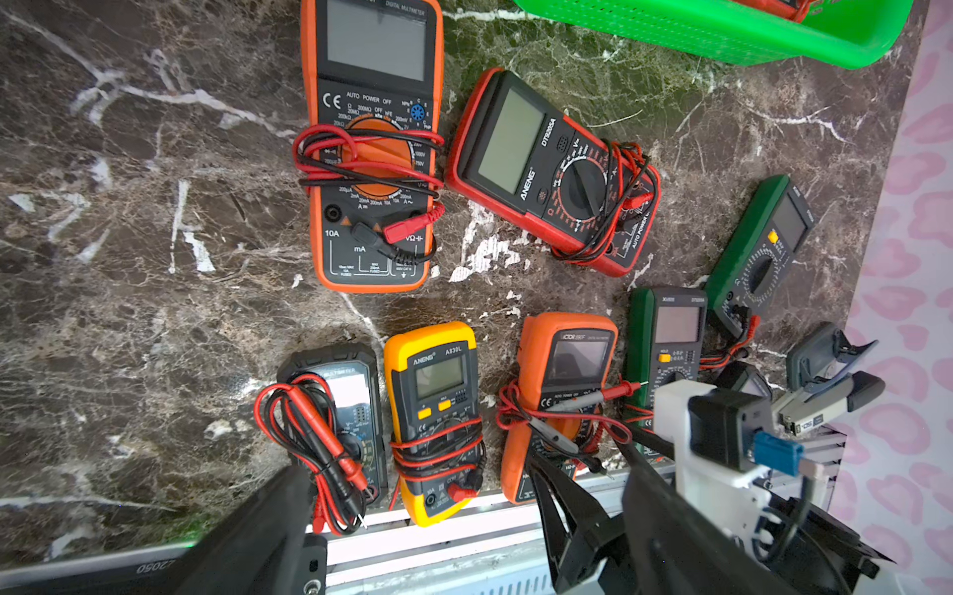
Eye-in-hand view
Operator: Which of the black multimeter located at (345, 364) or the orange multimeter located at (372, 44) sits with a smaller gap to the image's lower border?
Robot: the black multimeter
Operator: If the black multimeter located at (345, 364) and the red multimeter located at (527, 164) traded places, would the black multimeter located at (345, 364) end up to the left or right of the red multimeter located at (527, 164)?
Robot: right
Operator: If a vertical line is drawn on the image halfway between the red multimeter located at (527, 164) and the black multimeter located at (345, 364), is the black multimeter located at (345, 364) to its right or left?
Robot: left
